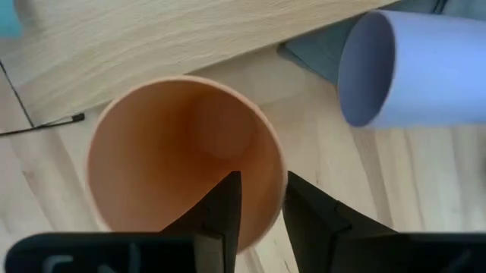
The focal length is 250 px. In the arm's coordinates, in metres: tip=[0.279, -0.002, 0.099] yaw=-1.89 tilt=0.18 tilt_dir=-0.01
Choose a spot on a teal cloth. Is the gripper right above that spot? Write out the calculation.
Teal cloth: at (314, 49)
Spot straight below the gripper: (260, 136)
Error right in the image ≈ 0.043 m
Error up in the image ≈ 0.072 m
Image right, in the arm's axes = (cos(yaw), sin(yaw)) = (cos(-1.89), sin(-1.89)) = (-0.314, -0.949)
Image up, in the arm's axes = (-sin(yaw), cos(yaw)) = (0.949, -0.314)
Move = error right * image right + error up * image up = 0.043 * (-0.314, -0.949) + 0.072 * (0.949, -0.314) = (0.055, -0.063) m
Target = tip + move = (0.279, -0.002) + (0.055, -0.063) = (0.334, -0.065) m
Length of the move = sqrt(0.055^2 + (-0.063)^2) = 0.084 m
Lined up (within 0.02 m)? 0.084 >= 0.02, so no
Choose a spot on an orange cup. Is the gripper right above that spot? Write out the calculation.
Orange cup: at (147, 192)
Spot straight below the gripper: (260, 136)
Error right in the image ≈ -0.057 m
Error up in the image ≈ -0.010 m
Image right, in the arm's axes = (cos(yaw), sin(yaw)) = (cos(-1.89), sin(-1.89)) = (-0.314, -0.949)
Image up, in the arm's axes = (-sin(yaw), cos(yaw)) = (0.949, -0.314)
Move = error right * image right + error up * image up = -0.057 * (-0.314, -0.949) + (-0.010) * (0.949, -0.314) = (0.008, 0.057) m
Target = tip + move = (0.279, -0.002) + (0.008, 0.057) = (0.287, 0.055) m
Length of the move = sqrt(0.008^2 + 0.057^2) = 0.058 m
Lined up (within 0.02 m)? 0.058 >= 0.02, so no
